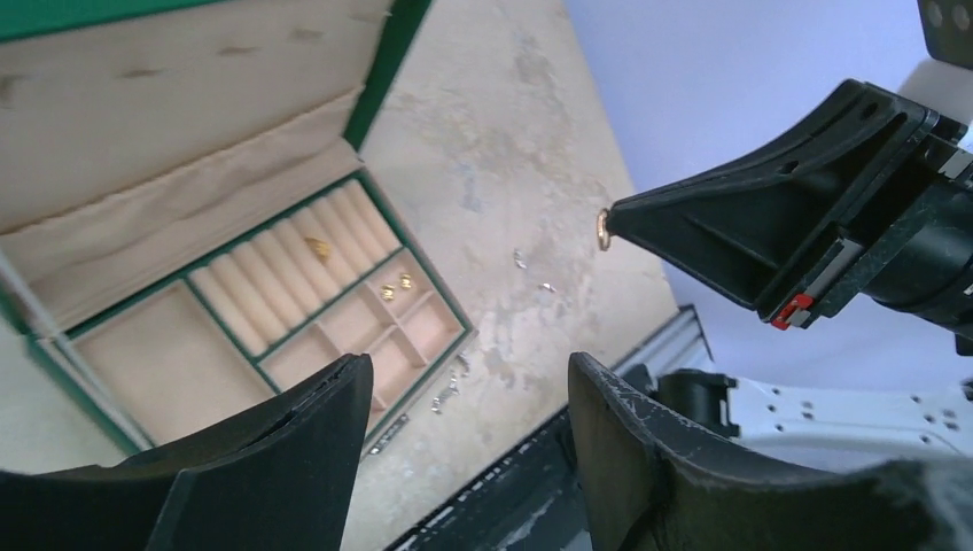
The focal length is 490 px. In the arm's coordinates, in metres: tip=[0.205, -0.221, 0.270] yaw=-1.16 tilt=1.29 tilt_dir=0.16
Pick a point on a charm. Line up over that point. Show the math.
Charm: at (319, 247)
Going straight down, the gripper lands at: (230, 419)
Error right in the image ≈ 0.021 m
Error up in the image ≈ 0.112 m
Image right, in the arm's axes = (cos(yaw), sin(yaw)) = (cos(-1.16), sin(-1.16)) = (0.399, -0.917)
Image up, in the arm's axes = (-sin(yaw), cos(yaw)) = (0.917, 0.399)
Move = error right * image right + error up * image up = 0.021 * (0.399, -0.917) + 0.112 * (0.917, 0.399) = (0.111, 0.025) m
Target = tip + move = (0.205, -0.221) + (0.111, 0.025) = (0.316, -0.196) m
Length of the move = sqrt(0.111^2 + 0.025^2) = 0.114 m
Lined up already (within 0.02 m)? 0.114 >= 0.02, so no
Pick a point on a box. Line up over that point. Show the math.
Box: at (213, 263)
Going straight down, the gripper lands at: (230, 419)
Error right in the image ≈ -0.039 m
Error up in the image ≈ 0.085 m
Image right, in the arm's axes = (cos(yaw), sin(yaw)) = (cos(-1.16), sin(-1.16)) = (0.399, -0.917)
Image up, in the arm's axes = (-sin(yaw), cos(yaw)) = (0.917, 0.399)
Move = error right * image right + error up * image up = -0.039 * (0.399, -0.917) + 0.085 * (0.917, 0.399) = (0.062, 0.070) m
Target = tip + move = (0.205, -0.221) + (0.062, 0.070) = (0.267, -0.151) m
Length of the move = sqrt(0.062^2 + 0.070^2) = 0.094 m
Lined up already (within 0.02 m)? 0.094 >= 0.02, so no
